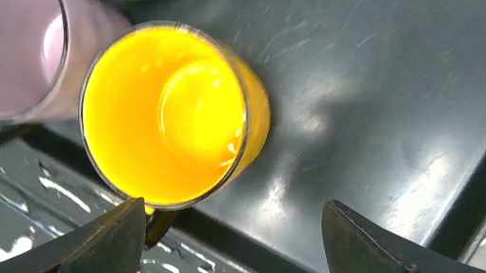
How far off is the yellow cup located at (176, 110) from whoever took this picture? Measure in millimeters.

257 millimeters

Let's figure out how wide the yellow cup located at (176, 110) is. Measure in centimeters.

8.7 centimeters

